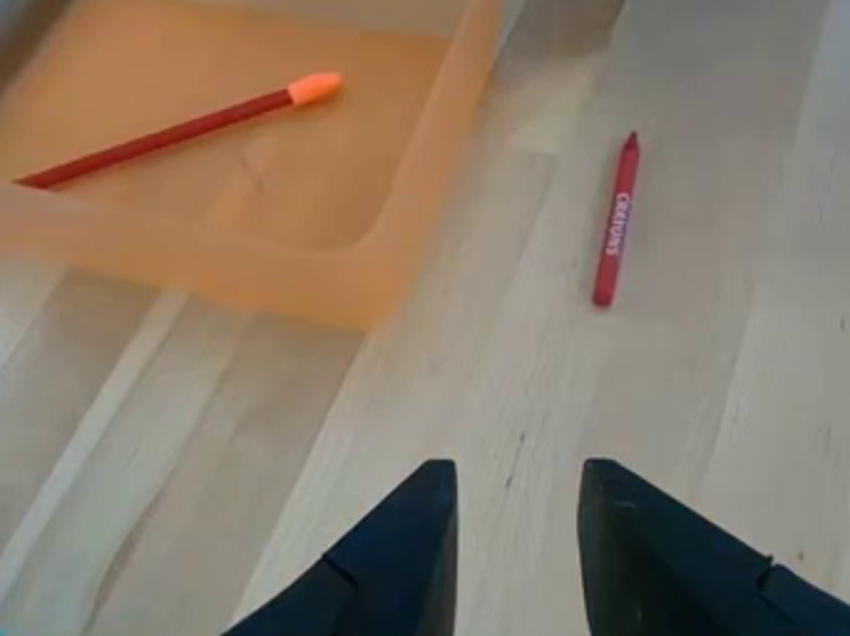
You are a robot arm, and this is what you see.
In a per-half count of items, which half's total, right or left, does the orange translucent plastic bin at x=75, y=28 not add to? right
If this image is rotated 90 degrees clockwise, would the red pencil at x=617, y=229 end up above or below the gripper? below
